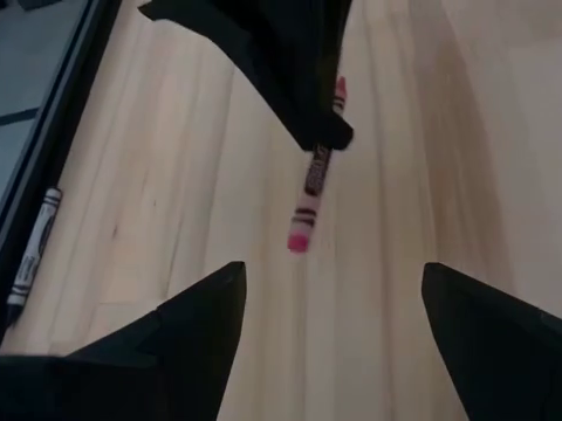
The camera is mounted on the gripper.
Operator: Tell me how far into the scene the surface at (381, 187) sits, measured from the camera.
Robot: 0.181m
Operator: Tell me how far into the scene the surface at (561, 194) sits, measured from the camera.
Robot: 0.148m
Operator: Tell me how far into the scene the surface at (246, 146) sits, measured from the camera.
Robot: 0.224m
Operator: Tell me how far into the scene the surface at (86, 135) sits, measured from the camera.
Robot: 0.287m
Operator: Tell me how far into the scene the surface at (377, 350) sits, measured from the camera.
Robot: 0.151m
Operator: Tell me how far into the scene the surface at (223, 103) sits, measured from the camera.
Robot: 0.247m
